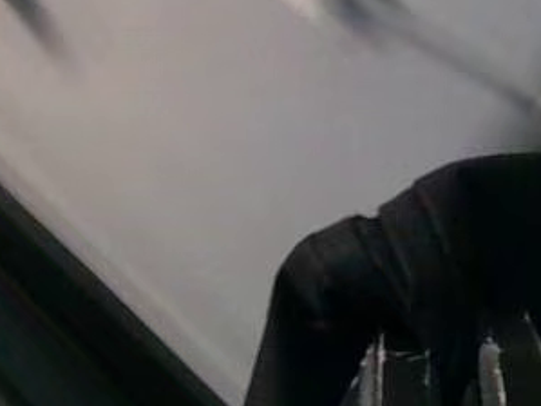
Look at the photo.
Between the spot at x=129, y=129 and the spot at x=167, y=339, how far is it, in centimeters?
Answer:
Looks like 17.8 centimeters.
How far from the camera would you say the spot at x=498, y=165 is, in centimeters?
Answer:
About 10.5 centimeters.
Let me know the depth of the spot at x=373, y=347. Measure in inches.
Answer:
It's 3.6 inches away.
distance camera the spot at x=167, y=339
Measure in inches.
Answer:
Maybe 23.6 inches.
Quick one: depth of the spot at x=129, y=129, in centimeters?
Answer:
Around 63.9 centimeters.
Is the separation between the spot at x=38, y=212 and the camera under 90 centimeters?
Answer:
yes
